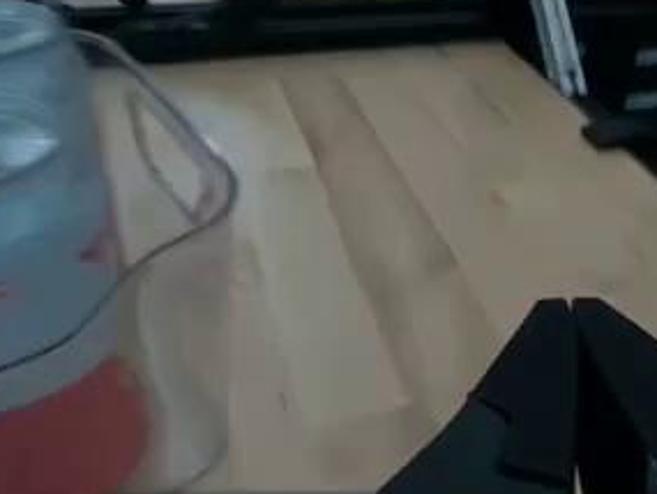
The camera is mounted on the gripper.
Question: What's the distance to the surface at 395,257 from the camera position, in centimetres? Number only.
Answer: 37.6

Question: distance from camera to the surface at 612,296, in centimetres? Number only.
Answer: 34.4

Question: distance from camera to the surface at 517,130, in centimetres? Number only.
Answer: 48.1

Question: Estimate the distance from the camera to the surface at 178,340. (Unit: centimetres) Number only.
Answer: 33.7

Question: how far away is the surface at 245,365 from the camera in this shot
(Unit: centimetres) Number only.
Answer: 32.2

Question: Tell me how far into the scene the surface at 642,213 sits, measured from the camera. (Unit: centimetres) Number only.
Answer: 39.9

Question: What's the distance to the surface at 367,354 from the camera position, in centimetres? Number only.
Answer: 32.4

Question: For the log: distance between the surface at 517,130 and the surface at 245,365, in centimetres? Number only.
Answer: 25.6

